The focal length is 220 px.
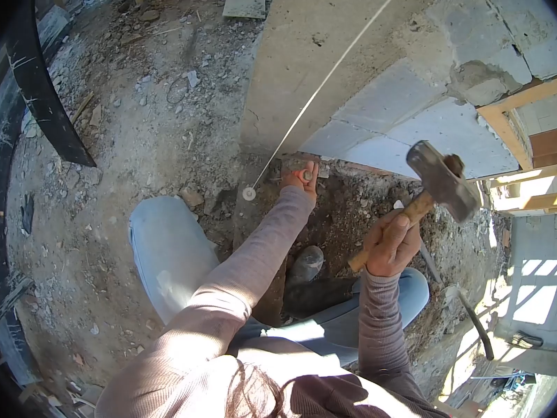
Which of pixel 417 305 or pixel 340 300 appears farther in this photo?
pixel 340 300

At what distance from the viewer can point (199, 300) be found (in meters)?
0.33

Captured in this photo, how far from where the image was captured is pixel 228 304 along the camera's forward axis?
32.9cm

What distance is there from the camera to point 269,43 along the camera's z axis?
7.33 inches

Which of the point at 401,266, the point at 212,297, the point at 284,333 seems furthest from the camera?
the point at 284,333

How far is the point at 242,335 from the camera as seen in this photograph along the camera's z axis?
399mm

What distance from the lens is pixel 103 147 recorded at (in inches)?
24.11

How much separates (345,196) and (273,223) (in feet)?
1.26

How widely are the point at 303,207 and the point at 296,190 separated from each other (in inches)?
1.68

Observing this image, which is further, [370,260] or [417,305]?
[417,305]

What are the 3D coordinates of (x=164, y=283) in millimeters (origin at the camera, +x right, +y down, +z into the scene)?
(-196, 127, 314)

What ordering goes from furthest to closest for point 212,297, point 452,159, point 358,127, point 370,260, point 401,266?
point 358,127, point 212,297, point 370,260, point 401,266, point 452,159

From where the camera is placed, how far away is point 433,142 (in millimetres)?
344

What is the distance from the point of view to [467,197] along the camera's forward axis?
16.4cm

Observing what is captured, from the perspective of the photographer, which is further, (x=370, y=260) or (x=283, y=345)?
(x=283, y=345)

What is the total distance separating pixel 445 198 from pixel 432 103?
15.7 cm

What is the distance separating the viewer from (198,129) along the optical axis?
25.92 inches

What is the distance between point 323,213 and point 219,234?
36.9 cm

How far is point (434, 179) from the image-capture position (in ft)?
0.63

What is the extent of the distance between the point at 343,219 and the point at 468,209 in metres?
0.55

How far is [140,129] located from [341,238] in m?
0.83

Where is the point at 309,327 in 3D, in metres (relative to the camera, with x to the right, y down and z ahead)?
(0.076, 0.296, 0.474)

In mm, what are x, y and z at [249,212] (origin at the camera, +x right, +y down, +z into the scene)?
(-79, 10, 579)
